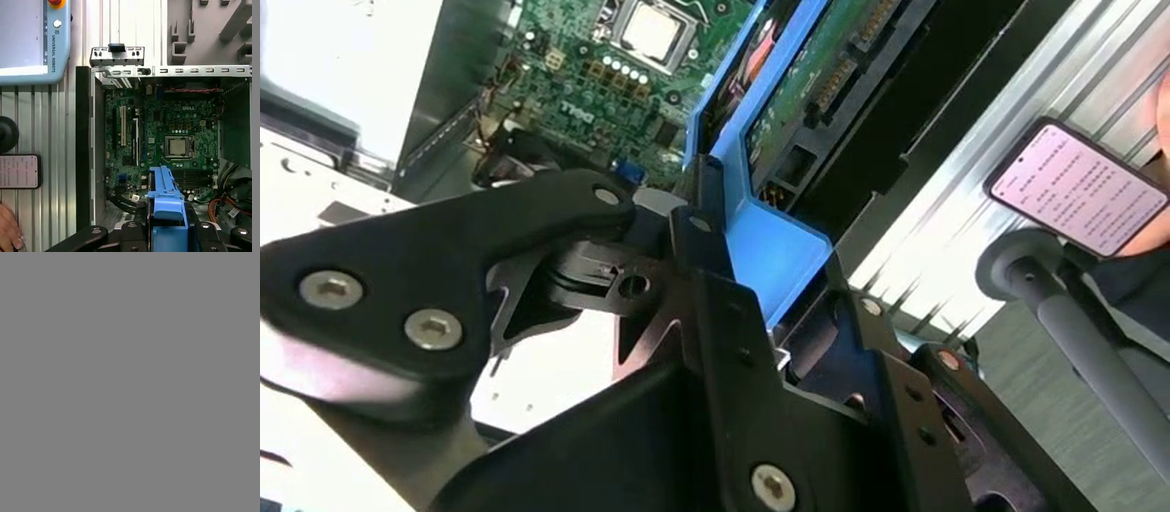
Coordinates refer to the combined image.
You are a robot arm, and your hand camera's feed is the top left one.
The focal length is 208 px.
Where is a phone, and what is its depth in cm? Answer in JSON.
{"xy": [10, 170], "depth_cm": 46.2}
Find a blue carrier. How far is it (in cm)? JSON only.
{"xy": [165, 197], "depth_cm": 14.2}
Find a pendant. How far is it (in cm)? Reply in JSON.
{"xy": [21, 42], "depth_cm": 44.6}
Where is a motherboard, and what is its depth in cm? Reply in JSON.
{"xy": [168, 142], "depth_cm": 44.4}
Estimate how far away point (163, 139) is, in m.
0.449
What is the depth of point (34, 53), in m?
0.442
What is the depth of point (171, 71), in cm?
29.7
